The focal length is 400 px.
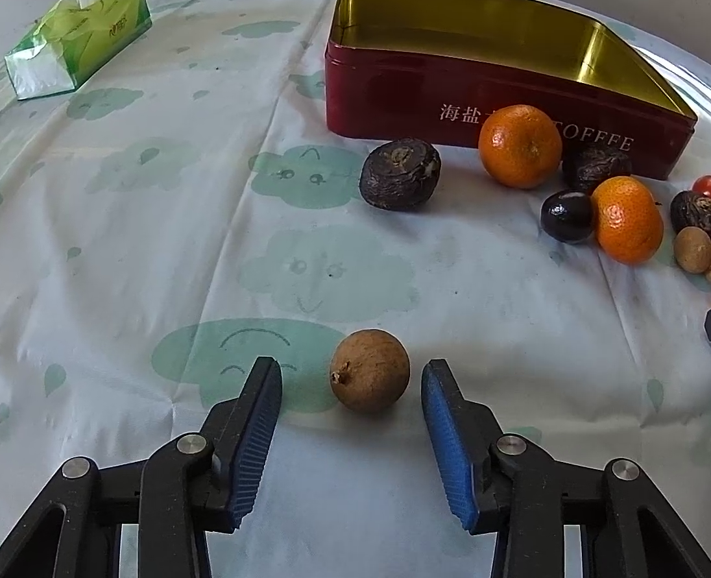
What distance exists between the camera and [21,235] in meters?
0.158

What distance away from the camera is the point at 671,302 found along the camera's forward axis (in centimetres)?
14.9

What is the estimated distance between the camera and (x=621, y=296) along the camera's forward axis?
0.494ft

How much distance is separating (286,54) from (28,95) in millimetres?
250

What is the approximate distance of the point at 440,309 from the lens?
0.478 ft

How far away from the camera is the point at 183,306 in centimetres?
14.2

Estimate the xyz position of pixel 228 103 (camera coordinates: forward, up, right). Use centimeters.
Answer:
(21.8, 11.4, -7.9)

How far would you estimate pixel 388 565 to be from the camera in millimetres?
97

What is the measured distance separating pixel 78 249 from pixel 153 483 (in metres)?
0.140

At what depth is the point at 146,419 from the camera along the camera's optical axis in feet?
0.385

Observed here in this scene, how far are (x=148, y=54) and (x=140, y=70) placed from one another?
0.113 ft

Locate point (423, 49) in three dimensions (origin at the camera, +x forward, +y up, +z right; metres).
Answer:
(0.270, 0.187, 0.055)

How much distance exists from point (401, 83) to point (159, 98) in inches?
6.64

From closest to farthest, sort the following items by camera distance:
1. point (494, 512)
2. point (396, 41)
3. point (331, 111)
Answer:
1. point (494, 512)
2. point (331, 111)
3. point (396, 41)

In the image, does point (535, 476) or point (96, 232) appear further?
point (96, 232)

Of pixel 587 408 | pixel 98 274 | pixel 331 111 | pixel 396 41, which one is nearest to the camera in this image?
pixel 587 408

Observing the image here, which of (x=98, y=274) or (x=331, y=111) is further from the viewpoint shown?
(x=331, y=111)

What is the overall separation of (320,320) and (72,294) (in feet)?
0.362

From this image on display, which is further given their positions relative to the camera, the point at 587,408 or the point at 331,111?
the point at 331,111

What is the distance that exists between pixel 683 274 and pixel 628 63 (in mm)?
194

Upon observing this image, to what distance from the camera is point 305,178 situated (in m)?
0.182

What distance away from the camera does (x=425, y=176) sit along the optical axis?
0.157 metres

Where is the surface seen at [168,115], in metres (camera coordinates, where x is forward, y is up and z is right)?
(0.213, 0.107, -0.117)
